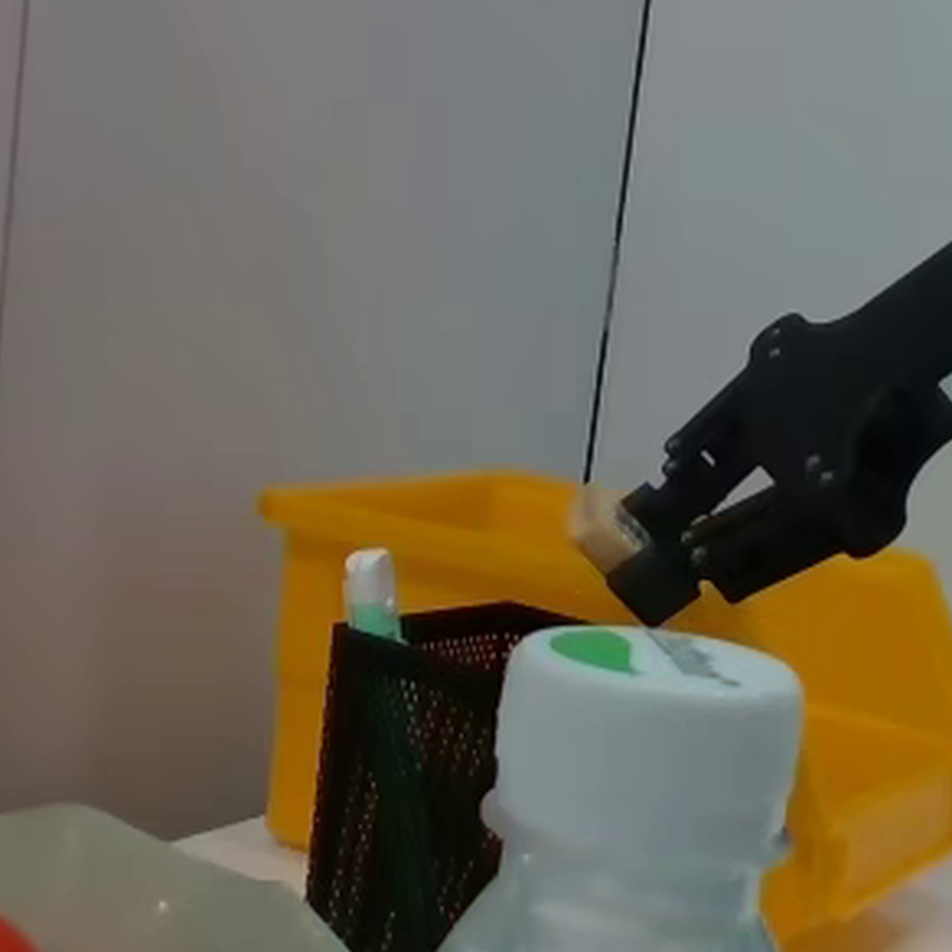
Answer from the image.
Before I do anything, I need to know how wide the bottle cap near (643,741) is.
0.031 m
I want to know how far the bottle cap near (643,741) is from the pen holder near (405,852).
They're about 0.320 m apart.
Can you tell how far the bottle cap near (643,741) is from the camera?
Looks like 0.197 m.
